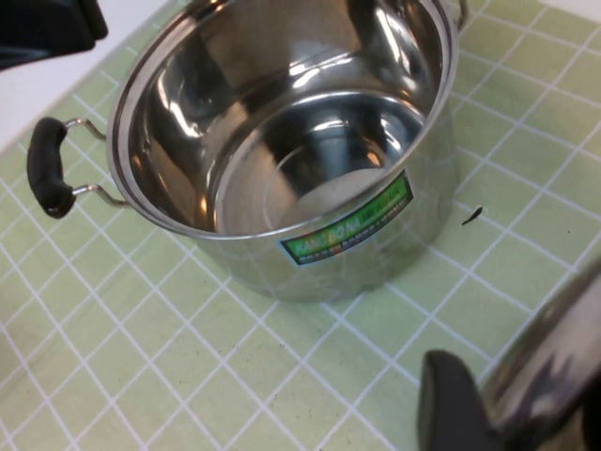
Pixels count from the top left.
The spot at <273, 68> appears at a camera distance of 46.5 cm.
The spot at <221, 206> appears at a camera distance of 47.3 cm.
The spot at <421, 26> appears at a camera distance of 36.2 cm.
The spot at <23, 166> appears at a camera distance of 59.9 cm.
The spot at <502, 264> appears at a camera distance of 37.6 cm.
